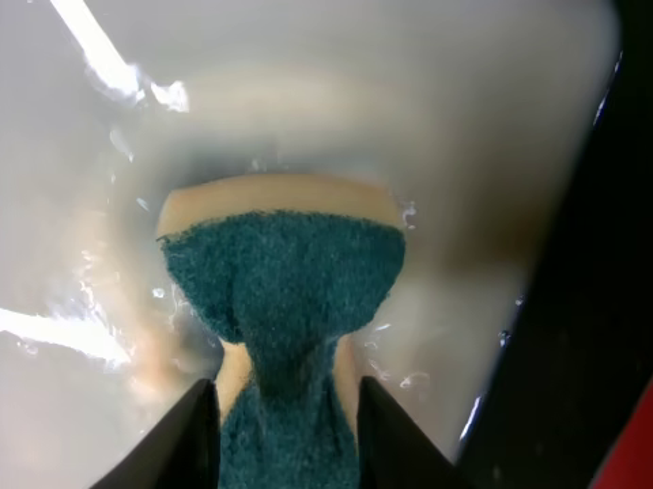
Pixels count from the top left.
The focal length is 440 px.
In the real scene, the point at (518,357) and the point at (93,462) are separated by 13.8 cm, point to point.
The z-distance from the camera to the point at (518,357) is 12.9 cm.
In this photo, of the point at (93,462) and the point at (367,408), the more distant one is the point at (93,462).
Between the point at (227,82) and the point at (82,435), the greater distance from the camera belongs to the point at (82,435).
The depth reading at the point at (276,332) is 8.8 cm.
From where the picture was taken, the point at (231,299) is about 8.7 cm away.
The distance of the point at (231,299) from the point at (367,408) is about 3.3 cm.
